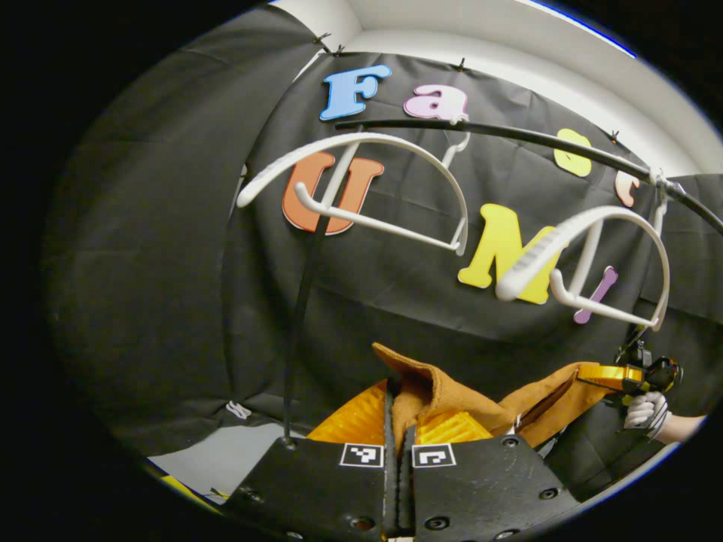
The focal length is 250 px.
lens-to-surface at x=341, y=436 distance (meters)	0.08
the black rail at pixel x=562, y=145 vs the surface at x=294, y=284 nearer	black rail at pixel x=562, y=145
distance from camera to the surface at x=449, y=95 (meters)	0.56
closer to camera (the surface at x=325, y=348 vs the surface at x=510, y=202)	surface at x=510, y=202
